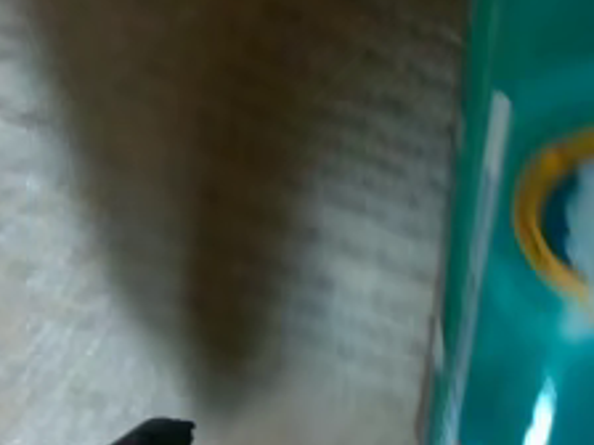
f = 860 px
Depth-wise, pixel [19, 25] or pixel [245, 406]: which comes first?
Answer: Pixel [19, 25].
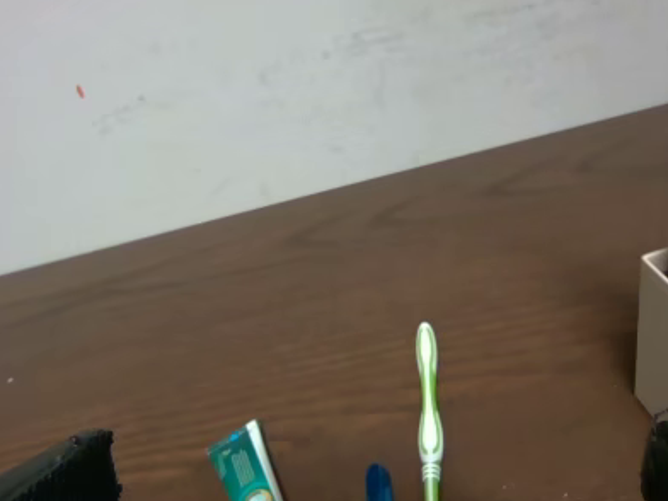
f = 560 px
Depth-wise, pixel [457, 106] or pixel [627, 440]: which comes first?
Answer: Pixel [627, 440].
